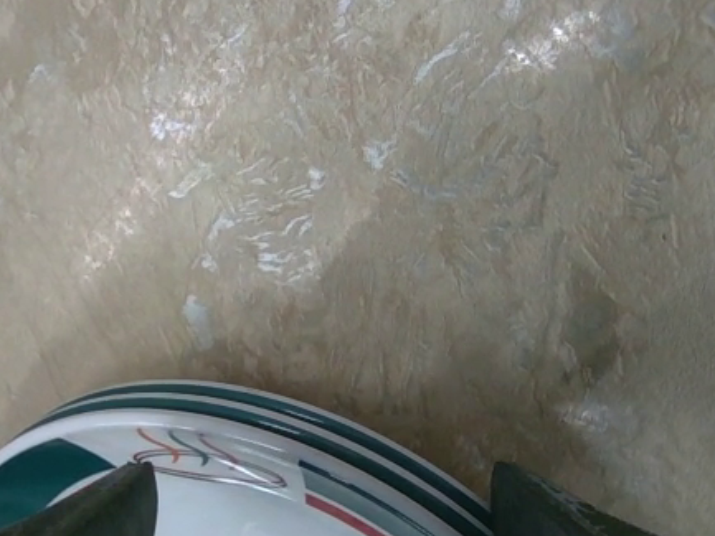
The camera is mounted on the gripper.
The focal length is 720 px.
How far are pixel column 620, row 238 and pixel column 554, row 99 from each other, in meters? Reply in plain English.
Approximately 0.031 metres.
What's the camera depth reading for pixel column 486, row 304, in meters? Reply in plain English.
Its depth is about 0.160 metres.
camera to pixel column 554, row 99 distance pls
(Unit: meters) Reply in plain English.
Estimated at 0.142 metres.
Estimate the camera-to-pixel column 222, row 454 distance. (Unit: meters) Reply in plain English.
Roughly 0.162 metres from the viewpoint.
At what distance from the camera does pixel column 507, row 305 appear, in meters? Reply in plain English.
I'd say 0.159 metres.
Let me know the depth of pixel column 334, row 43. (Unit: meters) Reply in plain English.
Approximately 0.152 metres.
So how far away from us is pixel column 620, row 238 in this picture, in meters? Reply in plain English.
It's about 0.146 metres away.
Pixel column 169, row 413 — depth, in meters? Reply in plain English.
The depth is 0.162 metres.
